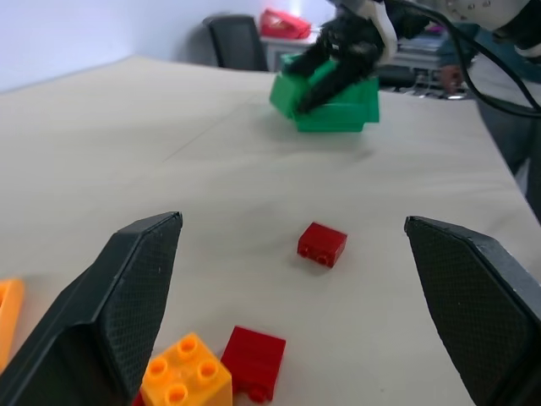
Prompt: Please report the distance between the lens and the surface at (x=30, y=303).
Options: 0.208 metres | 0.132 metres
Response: 0.208 metres

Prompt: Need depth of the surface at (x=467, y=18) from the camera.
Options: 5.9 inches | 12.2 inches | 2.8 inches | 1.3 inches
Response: 12.2 inches

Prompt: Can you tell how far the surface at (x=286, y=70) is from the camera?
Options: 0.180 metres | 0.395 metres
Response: 0.395 metres

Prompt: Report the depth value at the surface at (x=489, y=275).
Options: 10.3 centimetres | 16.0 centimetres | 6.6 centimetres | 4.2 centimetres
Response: 6.6 centimetres

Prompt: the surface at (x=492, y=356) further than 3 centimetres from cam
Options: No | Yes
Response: Yes

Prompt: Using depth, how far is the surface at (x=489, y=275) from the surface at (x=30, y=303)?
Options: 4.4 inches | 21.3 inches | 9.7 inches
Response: 9.7 inches

